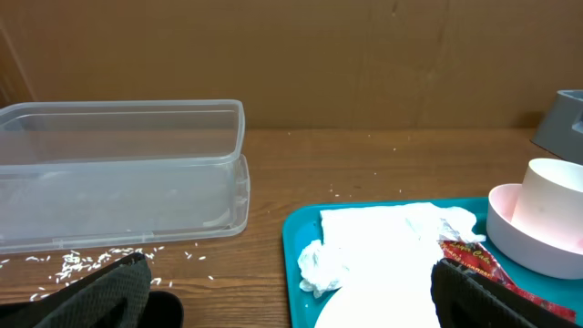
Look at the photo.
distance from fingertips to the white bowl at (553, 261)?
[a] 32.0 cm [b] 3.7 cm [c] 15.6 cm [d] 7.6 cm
[a]
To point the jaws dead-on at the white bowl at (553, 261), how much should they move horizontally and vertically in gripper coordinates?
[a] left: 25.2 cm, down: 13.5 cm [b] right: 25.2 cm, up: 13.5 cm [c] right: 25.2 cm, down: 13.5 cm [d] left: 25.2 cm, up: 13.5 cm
[c]
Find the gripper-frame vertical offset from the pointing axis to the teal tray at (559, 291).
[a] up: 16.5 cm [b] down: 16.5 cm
[b]
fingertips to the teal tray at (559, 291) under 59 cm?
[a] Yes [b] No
[a]
